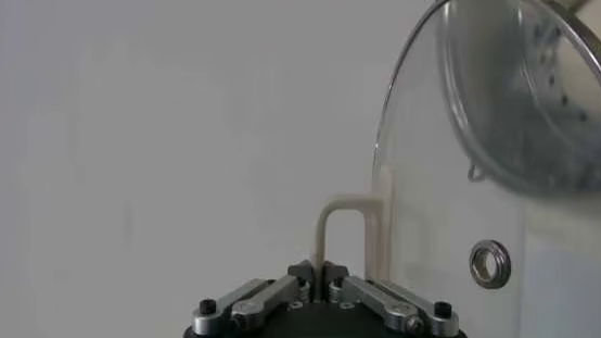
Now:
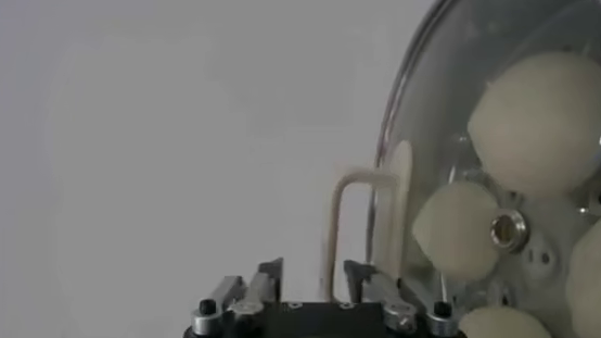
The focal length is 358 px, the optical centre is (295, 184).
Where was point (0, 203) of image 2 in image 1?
[41, 106]
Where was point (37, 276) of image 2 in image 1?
[93, 172]
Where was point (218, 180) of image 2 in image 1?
[252, 44]
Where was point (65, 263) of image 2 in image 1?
[116, 155]
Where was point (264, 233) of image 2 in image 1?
[307, 93]
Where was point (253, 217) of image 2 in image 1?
[294, 78]
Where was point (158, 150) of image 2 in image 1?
[185, 21]
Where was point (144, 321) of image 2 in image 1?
[203, 200]
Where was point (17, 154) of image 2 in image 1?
[45, 52]
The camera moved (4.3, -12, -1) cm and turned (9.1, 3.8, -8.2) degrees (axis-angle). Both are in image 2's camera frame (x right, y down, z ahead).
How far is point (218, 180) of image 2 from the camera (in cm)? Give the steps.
Match in image 1: (252, 44)
Lens distortion: small
Without the rotation = (252, 44) rotated by (-9.1, -3.8, 8.2) degrees = (246, 99)
Parallax in y = 99 - 180 = -81 px
Pixels from centre = 99 - 184 = -85 px
Depth = (focal length * move down - pixels from centre * move ahead) / parallax = (358 * (-12) - (-85) * (-1)) / (-81) = (-4296 - 85) / (-81) = -4381 / (-81) = 54.1 cm
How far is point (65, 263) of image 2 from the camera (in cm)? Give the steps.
Match in image 1: (116, 155)
Lens distortion: small
Without the rotation = (116, 155) rotated by (-9.1, -3.8, 8.2) degrees = (89, 184)
Parallax in y = 184 - 263 = -79 px
Pixels from centre = 184 - 184 = 0 px
Depth = (focal length * move down - pixels from centre * move ahead) / parallax = (358 * (-12) - 0 * (-1)) / (-79) = (-4296 - 0) / (-79) = -4296 / (-79) = 54.4 cm
